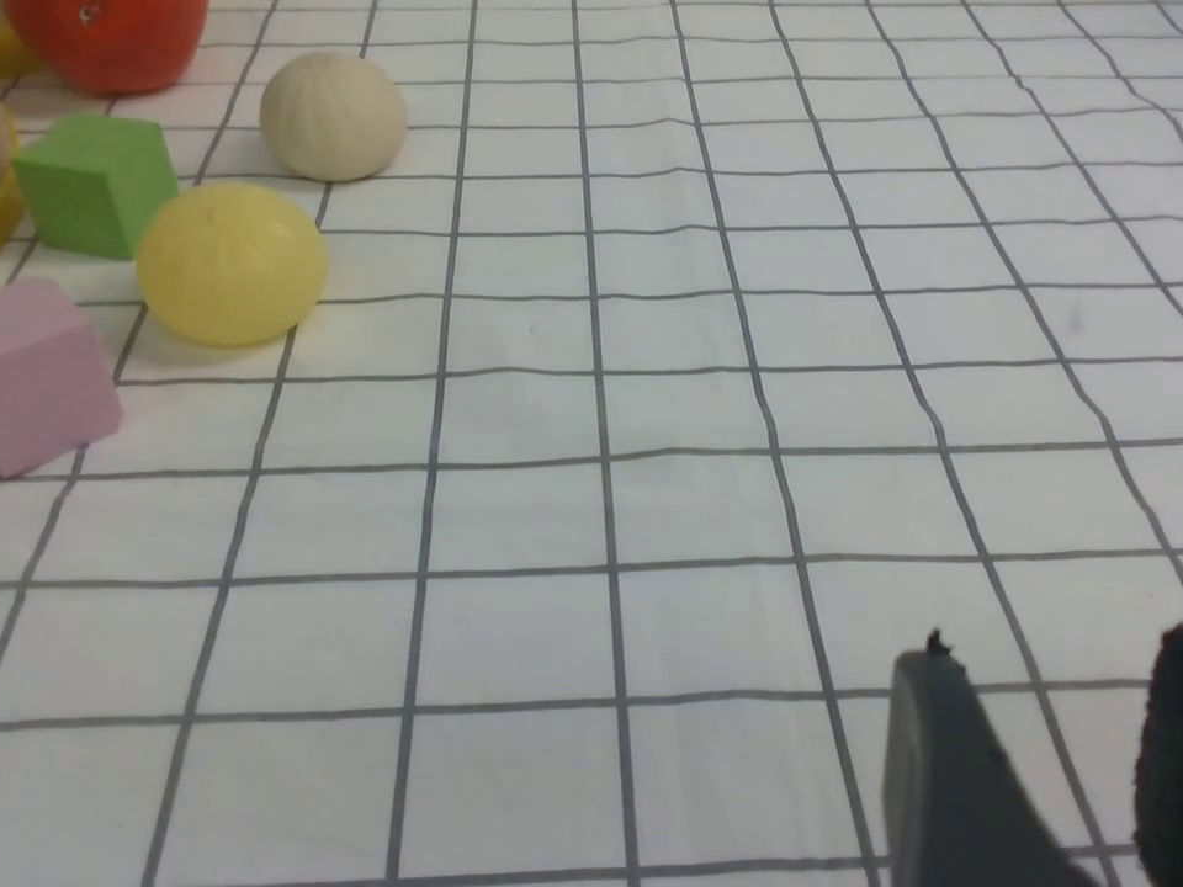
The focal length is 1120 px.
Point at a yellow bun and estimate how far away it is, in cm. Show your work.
Location: (232, 254)
Endpoints: (231, 182), (231, 346)
Apparent size = 346 - 182 = 164 px
True size: about 4.9 cm
Depth = focal length * true size / apparent size = 1120 * 4.9 / 164 = 33.5 cm
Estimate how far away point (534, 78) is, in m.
0.485
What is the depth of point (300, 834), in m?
0.229
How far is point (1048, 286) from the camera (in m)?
0.374
